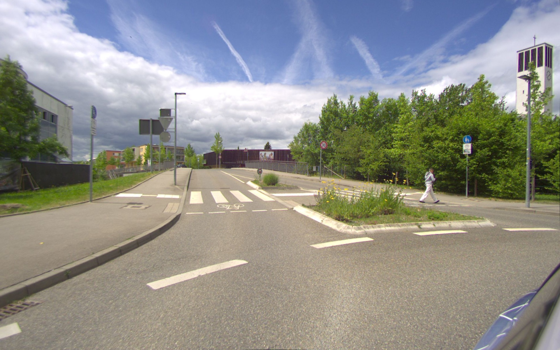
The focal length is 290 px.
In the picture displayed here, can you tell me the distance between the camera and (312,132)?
107 ft

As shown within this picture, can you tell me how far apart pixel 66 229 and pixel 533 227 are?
11.1m

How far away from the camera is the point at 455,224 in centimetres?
755

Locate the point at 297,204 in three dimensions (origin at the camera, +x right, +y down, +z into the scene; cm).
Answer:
(82, 120, 1113)

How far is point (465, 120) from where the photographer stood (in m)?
16.3

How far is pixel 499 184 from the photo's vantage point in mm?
14866

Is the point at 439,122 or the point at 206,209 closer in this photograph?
the point at 206,209

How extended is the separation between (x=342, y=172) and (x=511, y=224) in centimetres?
2078

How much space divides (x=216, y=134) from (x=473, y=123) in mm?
58250

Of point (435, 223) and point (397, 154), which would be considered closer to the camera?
point (435, 223)

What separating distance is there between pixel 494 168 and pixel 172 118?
1780 cm

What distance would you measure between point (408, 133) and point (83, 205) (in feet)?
67.9

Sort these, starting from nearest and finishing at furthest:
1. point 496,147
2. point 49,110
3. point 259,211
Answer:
point 259,211, point 496,147, point 49,110

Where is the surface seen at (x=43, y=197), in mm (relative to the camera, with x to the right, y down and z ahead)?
(-7814, 851, 9725)

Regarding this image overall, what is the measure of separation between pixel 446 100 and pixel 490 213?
2257 centimetres

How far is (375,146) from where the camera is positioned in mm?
24929

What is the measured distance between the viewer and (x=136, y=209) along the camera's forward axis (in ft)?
29.5

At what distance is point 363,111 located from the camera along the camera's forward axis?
97.9 feet

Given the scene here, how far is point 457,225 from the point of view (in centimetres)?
754

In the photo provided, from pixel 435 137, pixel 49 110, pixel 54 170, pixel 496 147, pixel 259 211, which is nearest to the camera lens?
pixel 259 211

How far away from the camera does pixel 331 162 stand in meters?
31.2

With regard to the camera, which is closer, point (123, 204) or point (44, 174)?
point (123, 204)

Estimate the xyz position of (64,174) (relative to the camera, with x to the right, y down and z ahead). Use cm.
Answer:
(-1767, 21, 2422)
